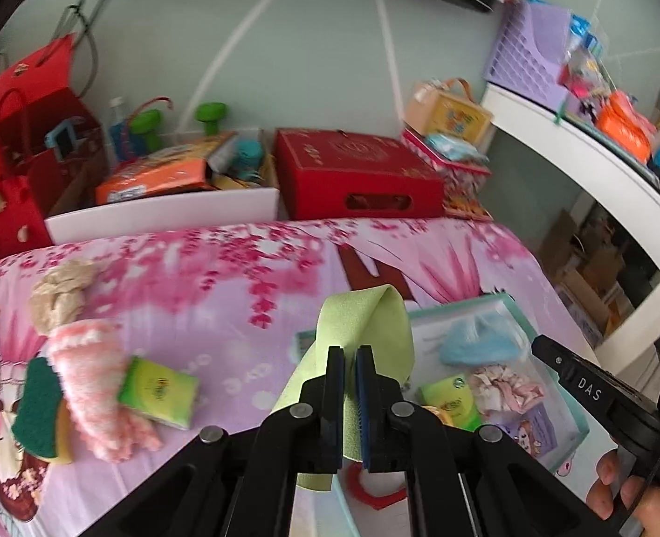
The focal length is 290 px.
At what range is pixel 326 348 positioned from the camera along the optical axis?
128 millimetres

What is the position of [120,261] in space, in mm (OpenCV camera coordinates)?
(-272, -12, 300)

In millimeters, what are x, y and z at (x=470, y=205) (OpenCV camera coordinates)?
(355, -163, 658)

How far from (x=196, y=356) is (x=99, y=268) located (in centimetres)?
19.4

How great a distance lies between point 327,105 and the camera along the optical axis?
62.0 centimetres

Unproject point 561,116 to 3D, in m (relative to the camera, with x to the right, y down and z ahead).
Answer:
(0.512, -0.354, 0.416)

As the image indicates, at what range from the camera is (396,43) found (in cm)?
53.0

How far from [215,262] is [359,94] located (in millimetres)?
553

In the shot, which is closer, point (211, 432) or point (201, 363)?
point (211, 432)

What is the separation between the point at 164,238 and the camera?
0.35m

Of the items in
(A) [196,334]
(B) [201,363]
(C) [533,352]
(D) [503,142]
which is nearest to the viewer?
(C) [533,352]

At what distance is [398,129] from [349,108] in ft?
0.53

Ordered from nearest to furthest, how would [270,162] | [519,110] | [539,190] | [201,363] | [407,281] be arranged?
[201,363] → [407,281] → [270,162] → [519,110] → [539,190]

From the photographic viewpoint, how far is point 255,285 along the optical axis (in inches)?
12.52

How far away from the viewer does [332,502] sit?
6.66 inches

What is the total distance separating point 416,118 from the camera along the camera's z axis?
0.64 metres

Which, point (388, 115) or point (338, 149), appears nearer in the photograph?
point (338, 149)

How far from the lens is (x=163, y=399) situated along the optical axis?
182mm

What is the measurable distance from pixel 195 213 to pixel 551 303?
599 mm

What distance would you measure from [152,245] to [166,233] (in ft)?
0.11

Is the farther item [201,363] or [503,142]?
[503,142]

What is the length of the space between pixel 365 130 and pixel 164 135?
1.655 feet

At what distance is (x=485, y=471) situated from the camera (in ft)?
0.15
